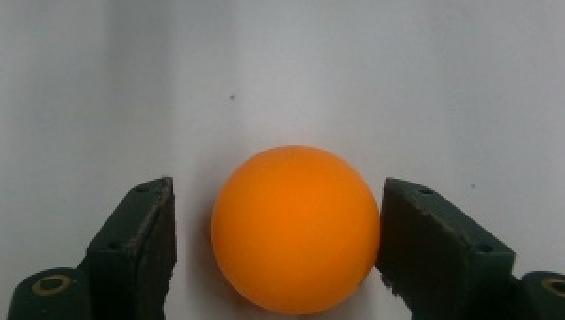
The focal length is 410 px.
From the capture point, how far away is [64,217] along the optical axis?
0.371 feet

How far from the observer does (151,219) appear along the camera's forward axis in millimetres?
74

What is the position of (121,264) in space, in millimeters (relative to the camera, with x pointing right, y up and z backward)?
(-26, -17, -62)

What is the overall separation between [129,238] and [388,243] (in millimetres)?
56

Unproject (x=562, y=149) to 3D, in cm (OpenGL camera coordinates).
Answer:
(8.6, 0.3, -13.5)

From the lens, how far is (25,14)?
12.9 centimetres

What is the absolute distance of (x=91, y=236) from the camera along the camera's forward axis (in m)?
0.112

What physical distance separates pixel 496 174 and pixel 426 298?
0.068 m

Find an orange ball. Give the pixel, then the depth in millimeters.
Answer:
(296, 230), 87 millimeters

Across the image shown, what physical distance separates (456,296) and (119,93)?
0.107 m

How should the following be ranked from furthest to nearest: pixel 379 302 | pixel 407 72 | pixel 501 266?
pixel 407 72 > pixel 379 302 > pixel 501 266

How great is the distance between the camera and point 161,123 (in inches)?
4.87

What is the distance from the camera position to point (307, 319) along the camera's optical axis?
0.371 feet

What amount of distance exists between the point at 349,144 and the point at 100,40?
86mm

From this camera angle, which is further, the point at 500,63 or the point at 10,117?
the point at 500,63

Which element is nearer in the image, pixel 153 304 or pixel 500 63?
pixel 153 304

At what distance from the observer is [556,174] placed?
0.133 meters

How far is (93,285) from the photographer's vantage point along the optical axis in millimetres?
62
